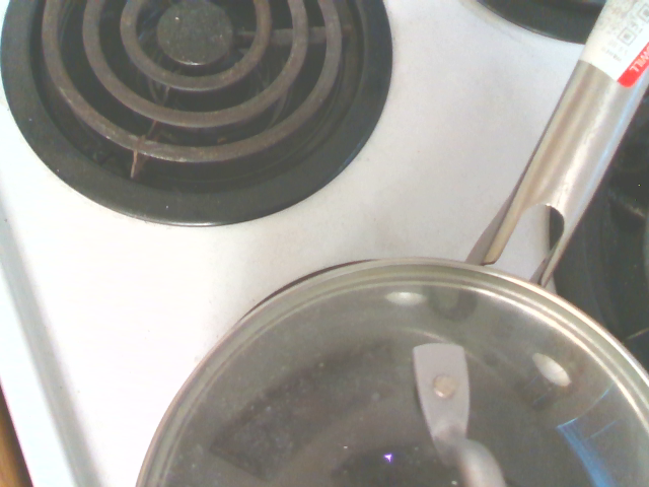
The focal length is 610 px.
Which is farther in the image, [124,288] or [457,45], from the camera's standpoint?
[457,45]

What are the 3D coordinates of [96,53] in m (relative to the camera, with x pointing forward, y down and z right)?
(0.280, -0.083, -0.103)

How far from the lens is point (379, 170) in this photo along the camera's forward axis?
0.963ft

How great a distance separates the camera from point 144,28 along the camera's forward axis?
291mm

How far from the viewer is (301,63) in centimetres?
29.0

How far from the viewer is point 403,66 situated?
0.307 metres

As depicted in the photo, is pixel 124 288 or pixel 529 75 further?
pixel 529 75

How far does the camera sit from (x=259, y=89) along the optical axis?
290mm

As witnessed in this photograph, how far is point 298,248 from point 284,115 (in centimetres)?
6.3

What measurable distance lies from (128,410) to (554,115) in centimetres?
20.2

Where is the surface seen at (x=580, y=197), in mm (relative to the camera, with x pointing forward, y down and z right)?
(207, -14, 85)

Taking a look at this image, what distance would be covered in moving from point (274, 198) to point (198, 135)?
0.146ft

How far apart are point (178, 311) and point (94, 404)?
0.050 metres

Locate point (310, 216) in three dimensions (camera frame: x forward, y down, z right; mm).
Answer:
(285, -10, -7)

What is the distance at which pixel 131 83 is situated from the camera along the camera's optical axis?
284 mm

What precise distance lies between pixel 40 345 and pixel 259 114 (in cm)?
13.7

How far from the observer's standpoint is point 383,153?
0.296 meters

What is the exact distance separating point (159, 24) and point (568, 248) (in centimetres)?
21.4

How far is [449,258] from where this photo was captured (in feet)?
0.943

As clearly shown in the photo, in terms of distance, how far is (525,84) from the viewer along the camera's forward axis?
1.020 ft
